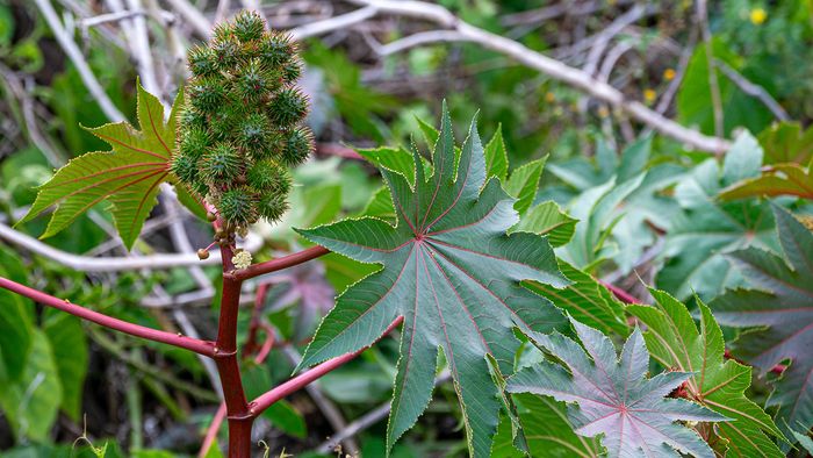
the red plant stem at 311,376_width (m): 0.009
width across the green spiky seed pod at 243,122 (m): 0.094
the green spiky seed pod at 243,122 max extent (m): 0.162
